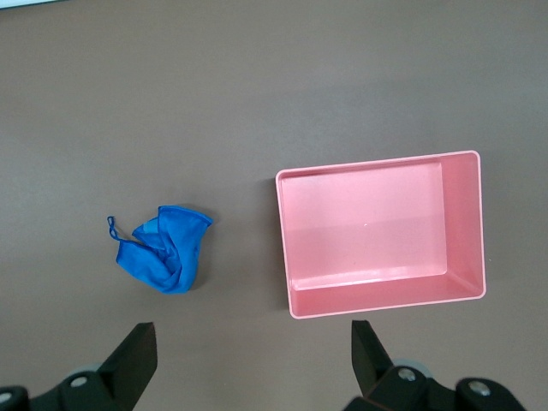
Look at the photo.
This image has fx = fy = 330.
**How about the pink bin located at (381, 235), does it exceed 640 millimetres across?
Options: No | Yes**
No

